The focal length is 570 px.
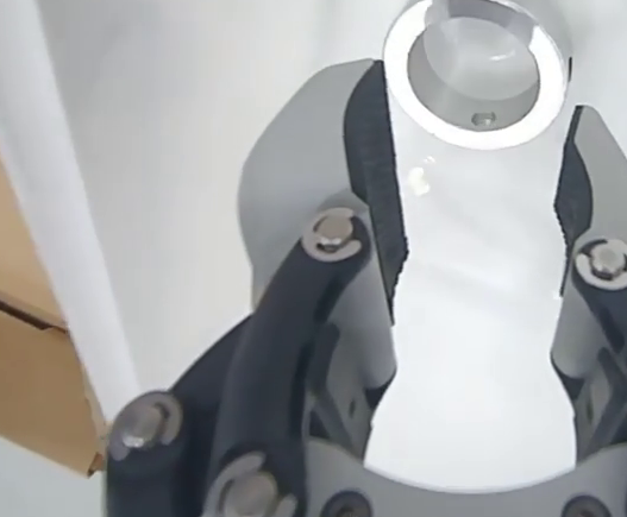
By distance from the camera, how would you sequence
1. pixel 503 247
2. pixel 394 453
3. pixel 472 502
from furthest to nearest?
pixel 394 453 → pixel 503 247 → pixel 472 502

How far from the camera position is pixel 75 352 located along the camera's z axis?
438 millimetres

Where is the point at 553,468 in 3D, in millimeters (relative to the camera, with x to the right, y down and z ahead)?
(142, 128, 348)

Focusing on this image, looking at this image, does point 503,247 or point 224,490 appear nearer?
point 224,490

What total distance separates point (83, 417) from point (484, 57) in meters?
0.362

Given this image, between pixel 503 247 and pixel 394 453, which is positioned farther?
pixel 394 453

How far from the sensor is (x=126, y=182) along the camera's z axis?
0.885ft

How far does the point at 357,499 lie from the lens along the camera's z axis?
0.226 ft

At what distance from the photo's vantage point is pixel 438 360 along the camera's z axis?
0.957 ft

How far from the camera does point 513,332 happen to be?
247 millimetres

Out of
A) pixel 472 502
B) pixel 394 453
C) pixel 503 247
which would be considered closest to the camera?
pixel 472 502

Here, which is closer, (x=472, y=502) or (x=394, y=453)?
(x=472, y=502)

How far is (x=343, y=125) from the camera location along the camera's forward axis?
0.104 meters

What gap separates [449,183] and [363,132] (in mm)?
92

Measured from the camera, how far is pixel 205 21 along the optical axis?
18.3 cm

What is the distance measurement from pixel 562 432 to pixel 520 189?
7.25 inches

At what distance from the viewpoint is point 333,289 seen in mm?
86

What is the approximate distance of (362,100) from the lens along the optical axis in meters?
0.111

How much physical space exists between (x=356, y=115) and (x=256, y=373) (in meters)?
0.052

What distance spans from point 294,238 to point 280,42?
0.102 m

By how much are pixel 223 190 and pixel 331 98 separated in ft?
0.478

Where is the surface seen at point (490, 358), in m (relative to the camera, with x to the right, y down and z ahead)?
(0.082, 0.048, 0.271)

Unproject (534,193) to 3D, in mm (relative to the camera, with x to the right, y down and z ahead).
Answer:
(72, -20, 180)
